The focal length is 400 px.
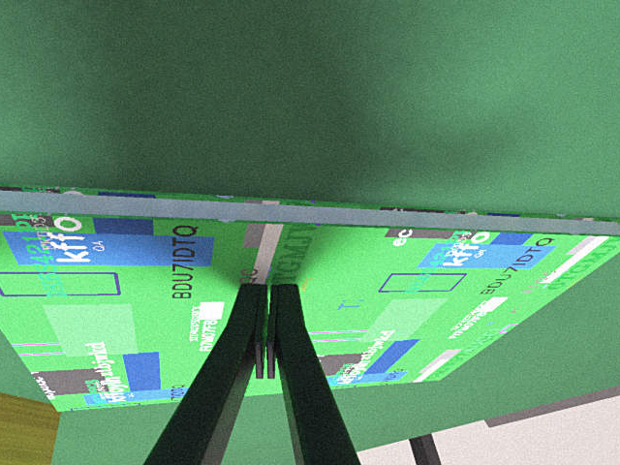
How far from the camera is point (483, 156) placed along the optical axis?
0.12 metres

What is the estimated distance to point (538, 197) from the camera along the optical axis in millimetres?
139

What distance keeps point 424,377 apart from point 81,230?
219 millimetres

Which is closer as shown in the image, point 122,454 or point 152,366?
point 152,366

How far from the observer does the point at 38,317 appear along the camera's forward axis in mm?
127

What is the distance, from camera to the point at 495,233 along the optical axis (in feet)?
0.44

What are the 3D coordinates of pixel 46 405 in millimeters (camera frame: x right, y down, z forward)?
(-139, 91, 210)

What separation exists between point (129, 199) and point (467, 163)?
3.76 inches

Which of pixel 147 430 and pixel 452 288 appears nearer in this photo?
pixel 452 288

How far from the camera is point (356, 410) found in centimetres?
33.1

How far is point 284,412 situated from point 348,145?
25.1 centimetres

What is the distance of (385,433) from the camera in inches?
16.93

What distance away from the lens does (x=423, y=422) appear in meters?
0.42

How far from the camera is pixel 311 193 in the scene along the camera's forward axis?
0.388ft

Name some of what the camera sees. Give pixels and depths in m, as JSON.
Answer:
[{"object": "book", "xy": [185, 259], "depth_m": 0.116}]

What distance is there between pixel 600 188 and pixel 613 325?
0.17m

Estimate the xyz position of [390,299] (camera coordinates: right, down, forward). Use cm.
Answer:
(3.2, 2.6, 16.0)
